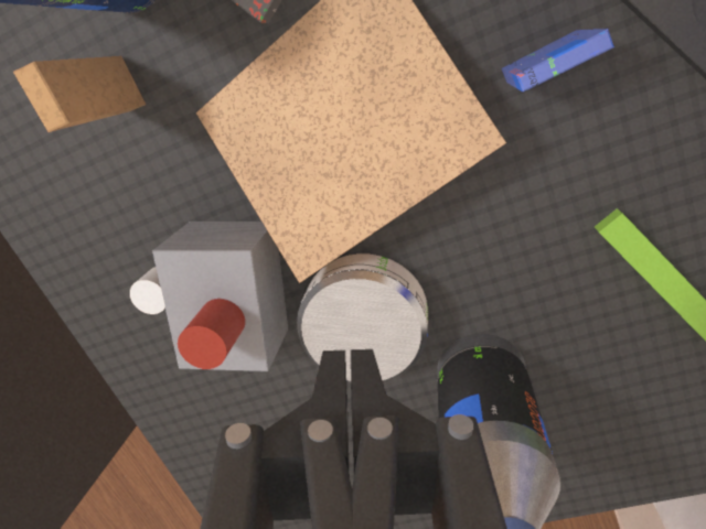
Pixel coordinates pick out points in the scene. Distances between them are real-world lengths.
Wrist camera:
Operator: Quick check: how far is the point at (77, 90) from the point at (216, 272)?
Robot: approximately 11.9 cm
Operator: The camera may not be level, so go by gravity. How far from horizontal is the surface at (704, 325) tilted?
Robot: approximately 0 deg
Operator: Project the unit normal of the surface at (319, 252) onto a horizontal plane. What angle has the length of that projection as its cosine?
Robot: approximately 70 deg
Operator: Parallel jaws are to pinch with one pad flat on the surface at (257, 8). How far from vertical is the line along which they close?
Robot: approximately 1 deg
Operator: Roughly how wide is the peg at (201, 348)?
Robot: approximately 2.8 cm
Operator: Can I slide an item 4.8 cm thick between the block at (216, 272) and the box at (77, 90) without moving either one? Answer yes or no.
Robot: yes
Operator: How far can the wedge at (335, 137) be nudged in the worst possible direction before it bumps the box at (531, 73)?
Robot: approximately 1.9 cm
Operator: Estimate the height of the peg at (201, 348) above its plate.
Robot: approximately 3.3 cm
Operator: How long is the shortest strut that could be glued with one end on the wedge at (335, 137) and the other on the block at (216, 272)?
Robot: approximately 0.6 cm
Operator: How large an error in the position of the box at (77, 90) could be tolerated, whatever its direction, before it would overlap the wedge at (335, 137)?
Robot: approximately 3.2 cm
